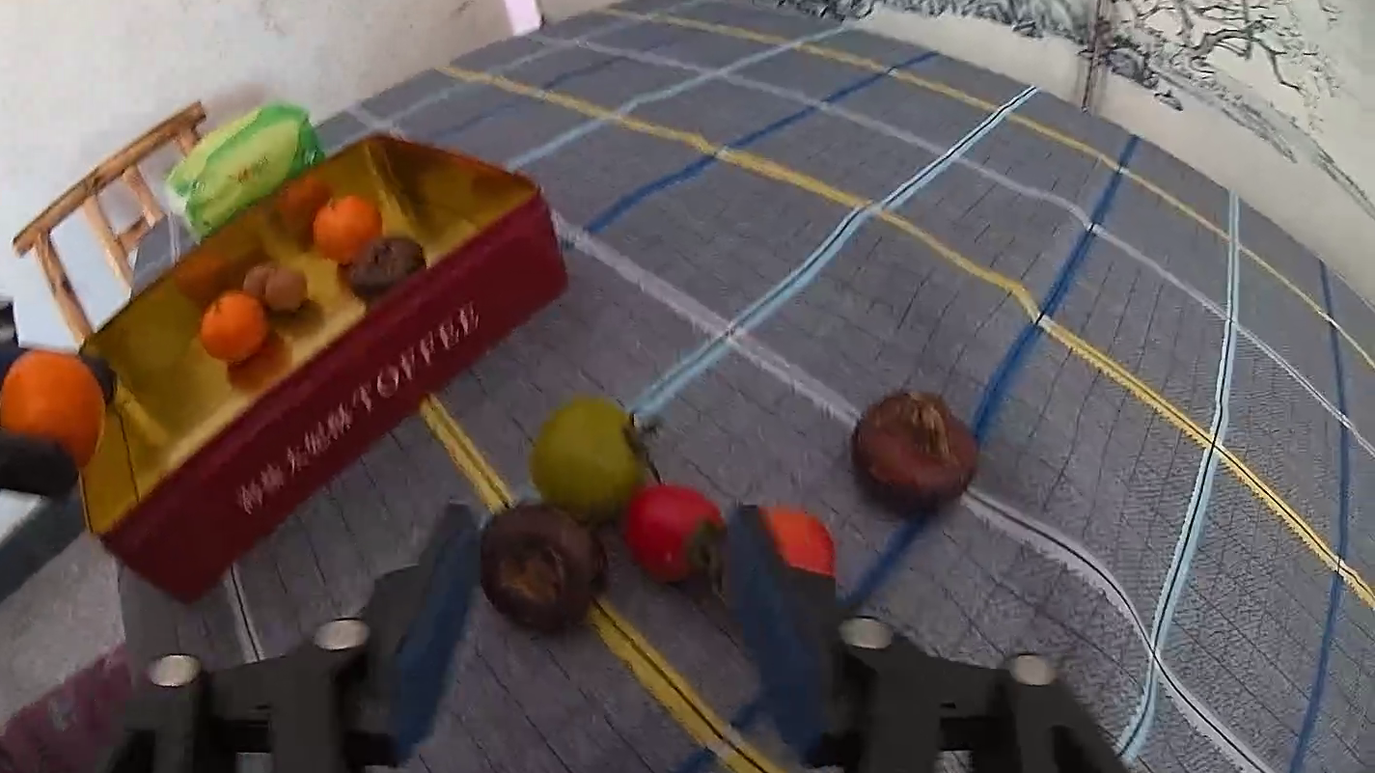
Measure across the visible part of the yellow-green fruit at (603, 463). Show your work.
Actual size ≈ 3.6 cm
Edge pixels: (540, 430), (644, 485)
Size in pixels = √((644 − 540)² + (485 − 430)²) = 118 px
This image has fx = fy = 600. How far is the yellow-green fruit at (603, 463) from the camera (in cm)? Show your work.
Distance from the camera = focal length × actual size ÷ size in pixels = 600 × 3.6 ÷ 118 = 18.3 cm
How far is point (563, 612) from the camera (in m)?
0.16
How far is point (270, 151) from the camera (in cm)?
41.0
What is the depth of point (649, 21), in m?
0.58
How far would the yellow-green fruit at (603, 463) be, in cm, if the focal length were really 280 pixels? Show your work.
Distance from the camera = focal length × actual size ÷ size in pixels = 280 × 3.6 ÷ 118 = 8.5 cm
